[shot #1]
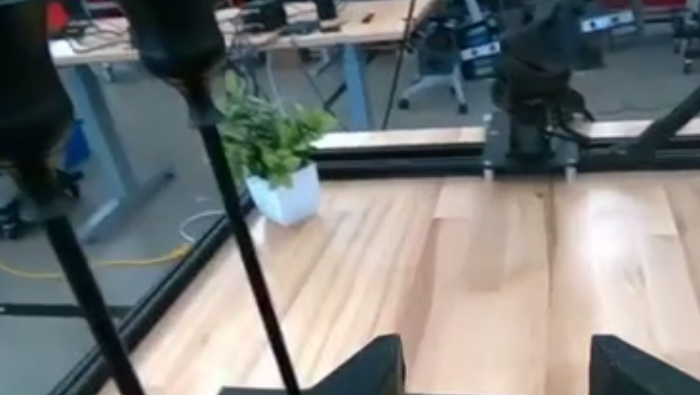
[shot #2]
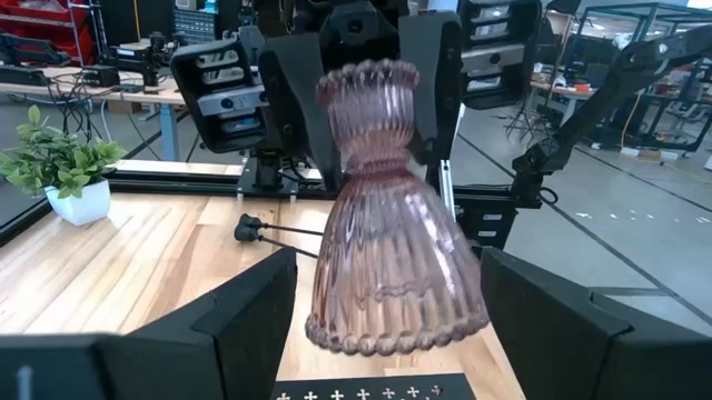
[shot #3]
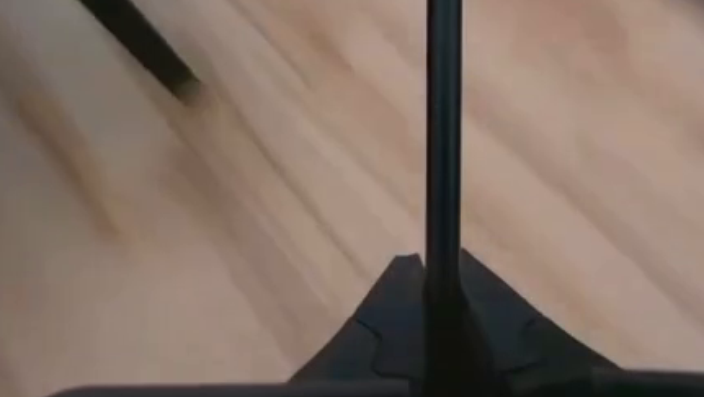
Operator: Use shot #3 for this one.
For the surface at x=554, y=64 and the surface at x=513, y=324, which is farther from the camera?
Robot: surface at x=554, y=64
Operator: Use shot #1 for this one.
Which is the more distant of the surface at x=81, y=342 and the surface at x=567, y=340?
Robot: surface at x=81, y=342
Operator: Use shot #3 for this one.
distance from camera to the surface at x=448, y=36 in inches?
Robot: 3.6
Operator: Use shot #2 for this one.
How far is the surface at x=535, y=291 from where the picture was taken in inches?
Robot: 3.1
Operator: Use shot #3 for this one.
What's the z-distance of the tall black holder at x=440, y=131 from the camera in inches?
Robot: 3.6
